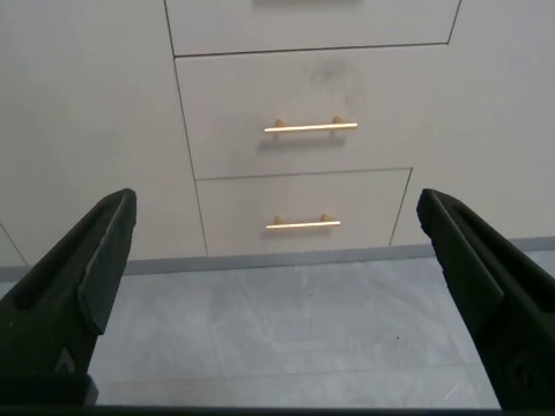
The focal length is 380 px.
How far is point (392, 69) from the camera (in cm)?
57.7
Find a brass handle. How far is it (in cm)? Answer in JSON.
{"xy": [328, 221], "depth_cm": 79.7}
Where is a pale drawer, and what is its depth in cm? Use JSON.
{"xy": [375, 87], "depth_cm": 59.5}
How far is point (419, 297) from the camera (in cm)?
79.3
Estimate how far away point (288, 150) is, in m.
0.667
